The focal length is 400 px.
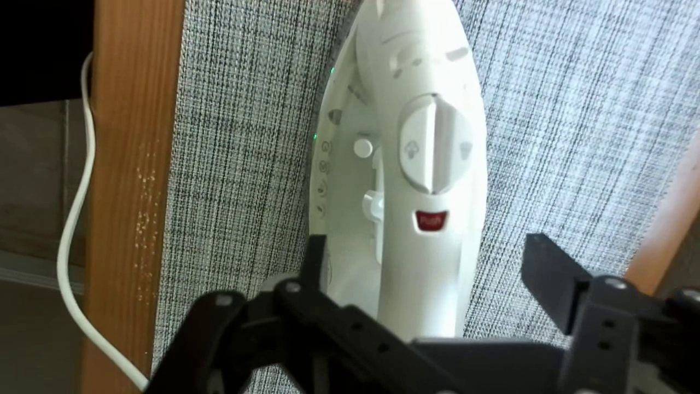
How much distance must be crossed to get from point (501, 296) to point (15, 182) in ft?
3.34

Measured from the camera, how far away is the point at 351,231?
23.7 centimetres

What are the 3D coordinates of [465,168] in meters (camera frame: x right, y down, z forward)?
(0.040, -0.011, 0.144)

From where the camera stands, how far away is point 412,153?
0.14 m

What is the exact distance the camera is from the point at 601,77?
0.26 m

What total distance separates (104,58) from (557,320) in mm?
274

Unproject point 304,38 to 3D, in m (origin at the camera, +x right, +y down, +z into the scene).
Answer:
(-0.030, -0.099, 0.248)

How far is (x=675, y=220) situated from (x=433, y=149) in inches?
9.92

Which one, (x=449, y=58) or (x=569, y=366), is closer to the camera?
(x=569, y=366)

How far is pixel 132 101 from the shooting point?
25.3 centimetres

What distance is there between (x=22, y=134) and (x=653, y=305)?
107.1 centimetres

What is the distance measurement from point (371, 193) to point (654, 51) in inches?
8.00

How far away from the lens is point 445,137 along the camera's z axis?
14.1 cm

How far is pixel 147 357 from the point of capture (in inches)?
12.54

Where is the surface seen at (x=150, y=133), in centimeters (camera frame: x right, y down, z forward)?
(-13.1, -4.3, 26.1)

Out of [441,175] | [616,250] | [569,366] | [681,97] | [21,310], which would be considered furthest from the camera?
[21,310]

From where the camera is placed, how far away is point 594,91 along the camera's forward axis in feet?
0.85

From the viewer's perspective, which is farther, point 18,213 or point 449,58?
point 18,213

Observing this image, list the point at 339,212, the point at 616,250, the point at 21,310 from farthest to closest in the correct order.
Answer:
the point at 21,310 → the point at 616,250 → the point at 339,212

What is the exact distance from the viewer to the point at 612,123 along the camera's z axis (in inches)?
10.51

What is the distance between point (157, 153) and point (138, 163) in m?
0.01

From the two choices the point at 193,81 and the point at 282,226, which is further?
the point at 282,226

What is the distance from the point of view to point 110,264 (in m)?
0.29
